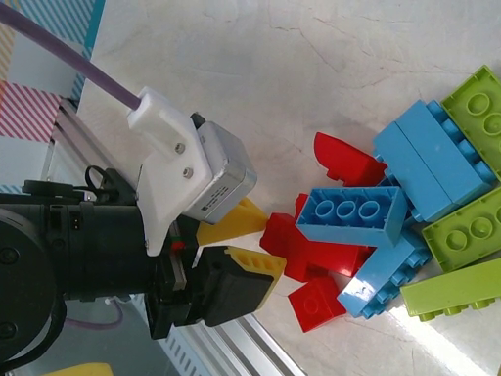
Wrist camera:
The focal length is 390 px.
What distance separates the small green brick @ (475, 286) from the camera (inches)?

8.2 in

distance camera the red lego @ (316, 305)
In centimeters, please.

28.7 cm

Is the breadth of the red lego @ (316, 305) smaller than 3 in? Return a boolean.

true

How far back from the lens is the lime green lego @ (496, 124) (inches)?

8.7 in

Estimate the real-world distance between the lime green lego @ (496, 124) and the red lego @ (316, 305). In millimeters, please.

168 mm

